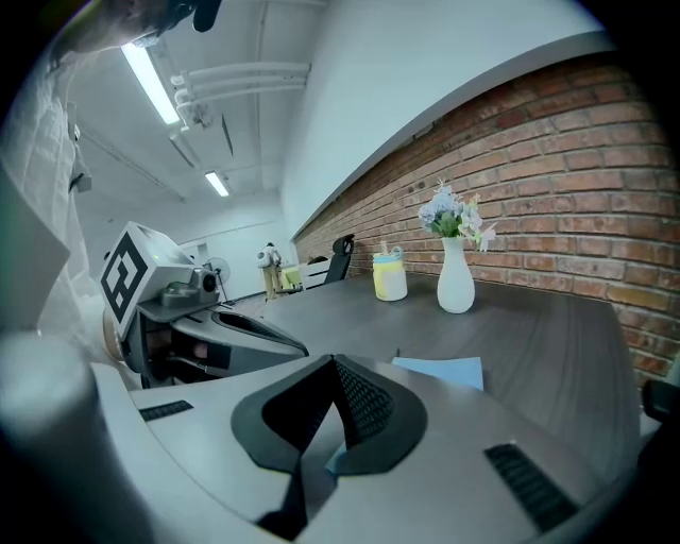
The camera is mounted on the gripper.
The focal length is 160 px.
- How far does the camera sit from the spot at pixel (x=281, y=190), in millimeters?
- roughly 3827 mm
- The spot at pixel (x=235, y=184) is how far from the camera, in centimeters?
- roughly 338.9 cm
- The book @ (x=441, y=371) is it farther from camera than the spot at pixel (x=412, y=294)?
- no
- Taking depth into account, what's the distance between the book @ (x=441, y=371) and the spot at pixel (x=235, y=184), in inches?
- roughly 194.4 in
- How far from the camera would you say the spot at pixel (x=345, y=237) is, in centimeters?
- roughly 117.7 cm
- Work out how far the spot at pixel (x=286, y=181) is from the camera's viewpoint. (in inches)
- roughly 115.5 in
